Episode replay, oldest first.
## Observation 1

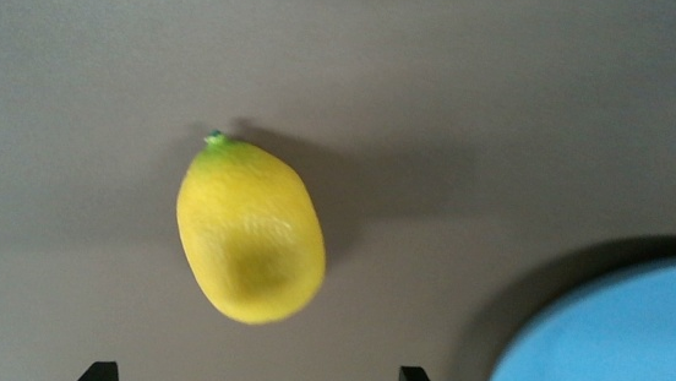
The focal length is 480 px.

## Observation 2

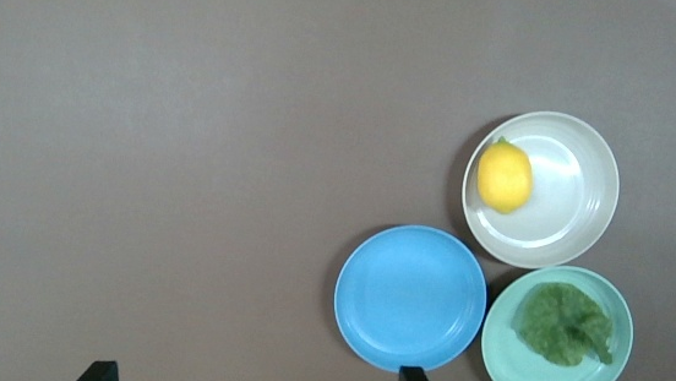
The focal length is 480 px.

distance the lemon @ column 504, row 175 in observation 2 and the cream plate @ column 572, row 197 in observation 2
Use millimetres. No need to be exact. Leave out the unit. 136
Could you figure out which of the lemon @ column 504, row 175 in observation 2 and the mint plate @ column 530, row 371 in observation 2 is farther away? mint plate
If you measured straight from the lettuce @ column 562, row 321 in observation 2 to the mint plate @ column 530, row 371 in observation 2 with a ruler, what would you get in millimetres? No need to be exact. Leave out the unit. 85
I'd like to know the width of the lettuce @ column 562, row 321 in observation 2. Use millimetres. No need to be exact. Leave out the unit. 134
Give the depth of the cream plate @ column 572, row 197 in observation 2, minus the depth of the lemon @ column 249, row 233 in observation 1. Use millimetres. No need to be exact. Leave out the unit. 423
